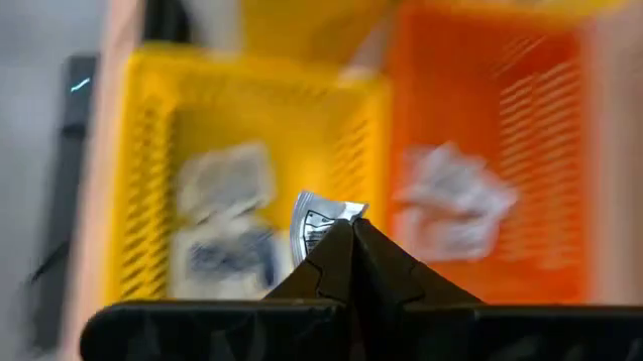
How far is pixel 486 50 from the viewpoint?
0.198m

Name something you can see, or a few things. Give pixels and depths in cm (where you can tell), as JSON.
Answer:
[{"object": "small silvery-white sachet", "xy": [321, 213]}, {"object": "orange basket", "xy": [544, 170], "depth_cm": 19.4}]

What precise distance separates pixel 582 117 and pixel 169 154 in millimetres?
224

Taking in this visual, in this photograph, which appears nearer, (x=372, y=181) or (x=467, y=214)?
(x=372, y=181)

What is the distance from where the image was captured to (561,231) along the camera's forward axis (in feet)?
0.593

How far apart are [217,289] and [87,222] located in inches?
3.23

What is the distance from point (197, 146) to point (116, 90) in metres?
0.057

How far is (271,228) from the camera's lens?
18.4 cm

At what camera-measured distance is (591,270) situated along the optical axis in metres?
0.168

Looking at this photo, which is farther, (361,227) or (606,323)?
(361,227)

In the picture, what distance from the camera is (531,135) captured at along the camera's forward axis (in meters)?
0.203

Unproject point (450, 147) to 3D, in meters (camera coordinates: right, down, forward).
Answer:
(0.085, -0.022, 0.214)

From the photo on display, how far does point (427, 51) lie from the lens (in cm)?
19.9

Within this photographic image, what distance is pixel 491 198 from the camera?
212mm

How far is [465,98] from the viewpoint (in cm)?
21.9

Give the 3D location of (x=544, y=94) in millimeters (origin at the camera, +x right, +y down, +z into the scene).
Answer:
(136, -53, 197)

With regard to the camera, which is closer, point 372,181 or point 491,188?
point 372,181

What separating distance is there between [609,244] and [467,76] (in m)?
0.162
